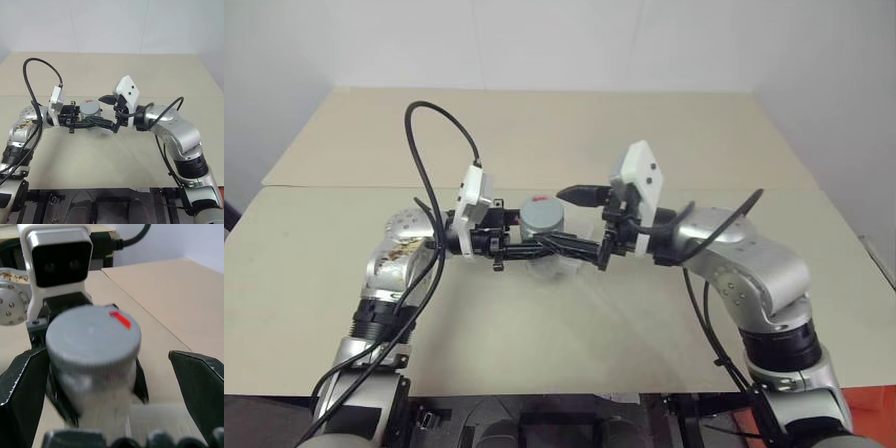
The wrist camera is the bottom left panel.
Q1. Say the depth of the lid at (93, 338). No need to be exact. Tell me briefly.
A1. Depth: 0.09 metres.

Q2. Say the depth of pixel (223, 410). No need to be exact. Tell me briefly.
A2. Depth: 0.07 metres.

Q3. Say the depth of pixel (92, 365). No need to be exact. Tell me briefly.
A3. Depth: 0.08 metres.

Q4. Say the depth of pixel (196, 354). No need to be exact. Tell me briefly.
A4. Depth: 0.09 metres.

